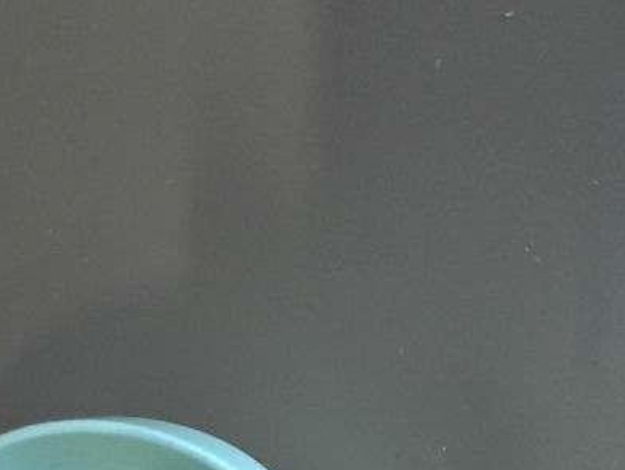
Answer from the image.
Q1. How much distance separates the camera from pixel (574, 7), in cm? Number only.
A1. 22.0

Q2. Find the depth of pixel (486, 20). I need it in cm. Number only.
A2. 22.5

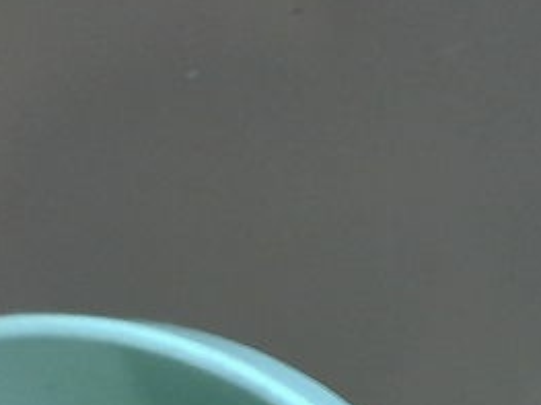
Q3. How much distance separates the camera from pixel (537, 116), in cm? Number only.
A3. 21.9

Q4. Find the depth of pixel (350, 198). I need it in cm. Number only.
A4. 24.1

